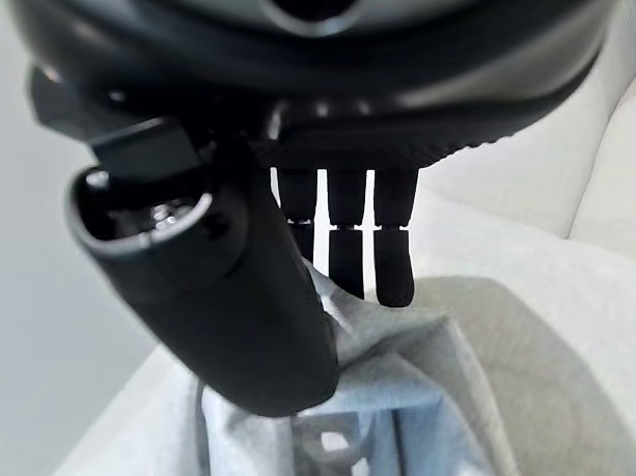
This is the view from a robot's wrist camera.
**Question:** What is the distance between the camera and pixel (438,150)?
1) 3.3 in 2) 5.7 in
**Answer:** 1

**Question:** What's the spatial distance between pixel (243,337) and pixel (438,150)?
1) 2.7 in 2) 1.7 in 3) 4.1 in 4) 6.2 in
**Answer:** 1

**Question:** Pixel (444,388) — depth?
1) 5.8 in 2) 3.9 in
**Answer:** 2

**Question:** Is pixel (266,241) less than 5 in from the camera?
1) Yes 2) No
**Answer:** 1

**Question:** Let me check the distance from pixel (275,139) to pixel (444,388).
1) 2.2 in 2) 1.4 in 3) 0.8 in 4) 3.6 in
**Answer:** 4

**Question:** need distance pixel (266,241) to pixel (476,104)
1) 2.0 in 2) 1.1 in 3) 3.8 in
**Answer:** 1

